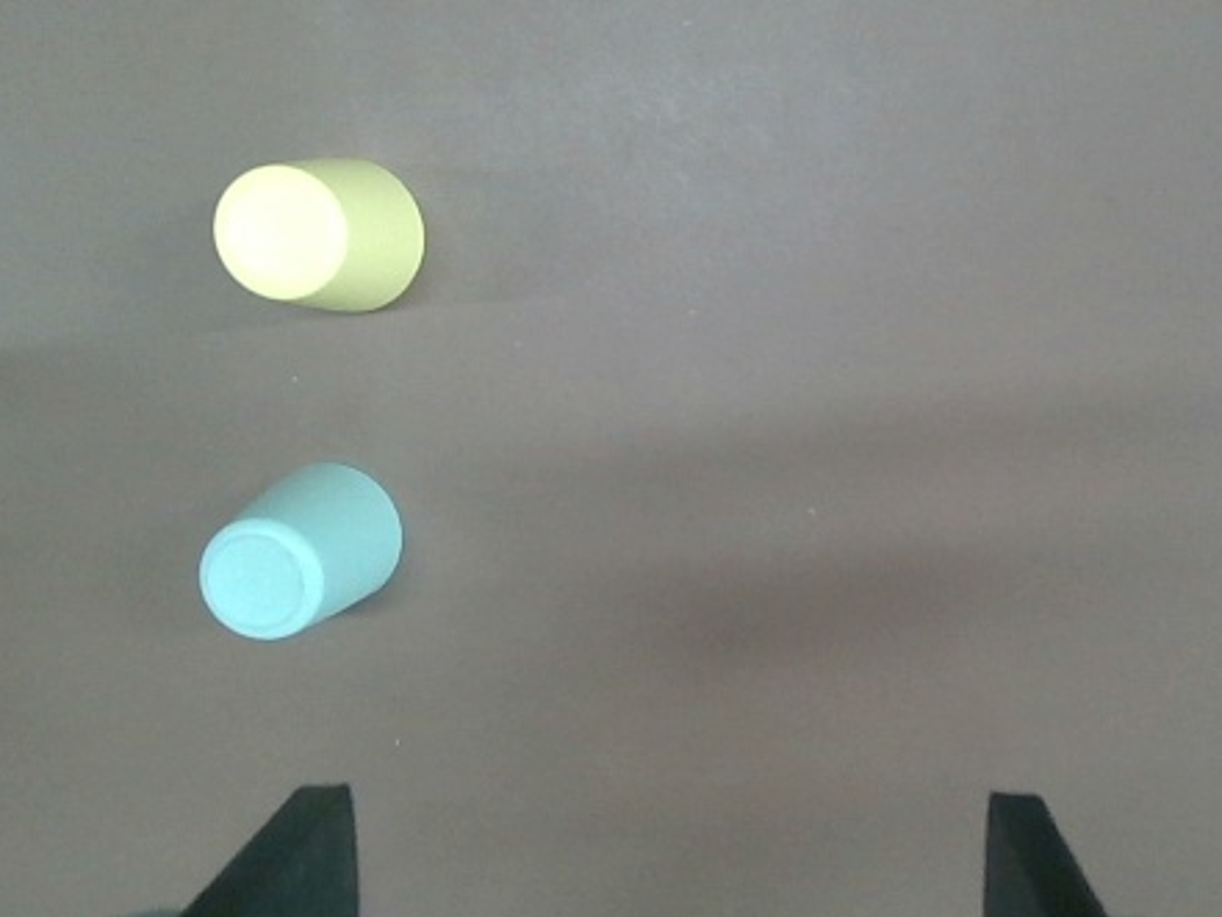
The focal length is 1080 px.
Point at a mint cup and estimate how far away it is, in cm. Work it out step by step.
Pixel: (311, 547)
Edges: (205, 600), (391, 502)
Apparent size = √((391 − 205)² + (600 − 502)²) = 210 px
Physical size ≈ 9.9 cm
Distance = focal length × physical size ÷ apparent size = 1080 × 9.9 ÷ 210 = 50.9 cm
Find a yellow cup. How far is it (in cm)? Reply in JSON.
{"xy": [311, 231], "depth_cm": 44.8}
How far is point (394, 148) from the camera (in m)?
0.523
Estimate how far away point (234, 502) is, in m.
0.553
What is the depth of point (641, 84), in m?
0.518
